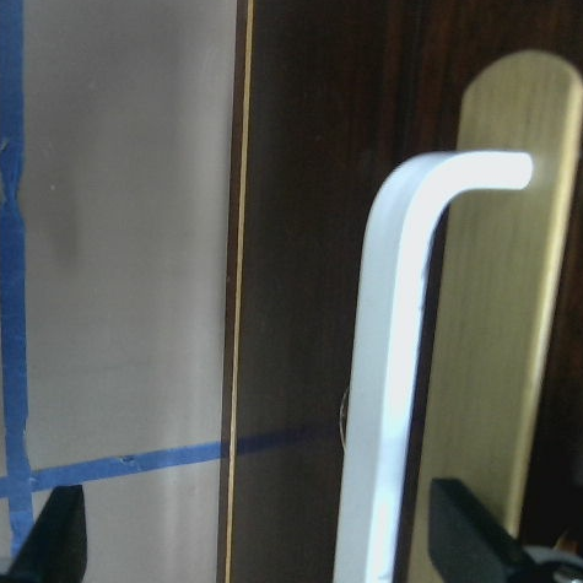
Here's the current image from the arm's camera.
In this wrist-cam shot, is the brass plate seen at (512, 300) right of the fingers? Yes.
